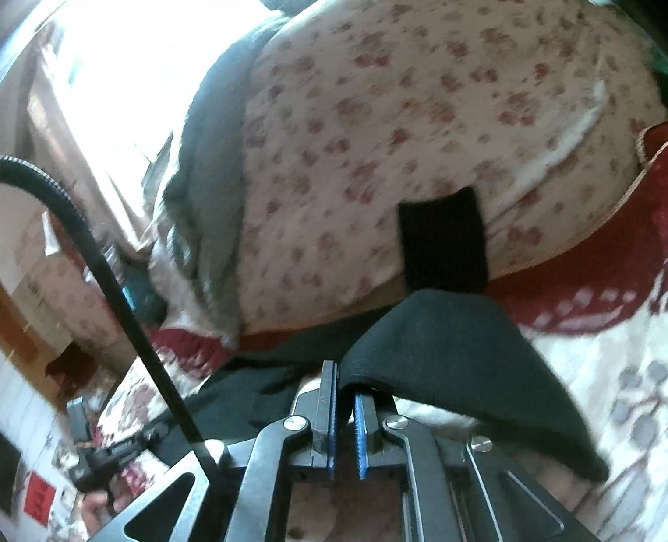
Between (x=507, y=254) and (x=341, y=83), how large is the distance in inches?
13.63

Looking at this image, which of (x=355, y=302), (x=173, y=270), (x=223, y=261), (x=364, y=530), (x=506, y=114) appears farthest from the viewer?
(x=173, y=270)

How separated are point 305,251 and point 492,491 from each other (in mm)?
433

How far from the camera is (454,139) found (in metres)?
0.305

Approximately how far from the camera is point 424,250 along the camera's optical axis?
1.055 ft

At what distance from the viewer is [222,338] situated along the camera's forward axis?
595 millimetres

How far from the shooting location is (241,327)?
58.6 cm

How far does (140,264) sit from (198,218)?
680 mm

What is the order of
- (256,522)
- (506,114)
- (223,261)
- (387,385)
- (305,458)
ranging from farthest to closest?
(223,261) > (506,114) > (387,385) > (305,458) > (256,522)

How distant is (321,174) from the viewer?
0.425 meters

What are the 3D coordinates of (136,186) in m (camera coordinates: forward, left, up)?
(0.988, 0.938, 0.435)

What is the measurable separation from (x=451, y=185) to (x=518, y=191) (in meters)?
0.088

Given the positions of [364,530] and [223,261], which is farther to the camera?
[223,261]

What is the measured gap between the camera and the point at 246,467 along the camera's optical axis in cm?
5.2

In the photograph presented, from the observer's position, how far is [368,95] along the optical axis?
13.53 inches

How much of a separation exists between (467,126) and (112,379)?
1.917 meters

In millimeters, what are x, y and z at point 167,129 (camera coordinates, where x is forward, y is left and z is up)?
(1065, 852, 760)

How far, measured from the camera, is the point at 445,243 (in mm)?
306

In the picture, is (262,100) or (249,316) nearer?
(262,100)

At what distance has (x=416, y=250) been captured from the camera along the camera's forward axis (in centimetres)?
32.9

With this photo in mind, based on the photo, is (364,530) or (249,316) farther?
(249,316)

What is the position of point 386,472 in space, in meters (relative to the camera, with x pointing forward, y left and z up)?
(0.057, -0.014, -0.054)

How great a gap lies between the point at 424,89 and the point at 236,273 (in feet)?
1.667
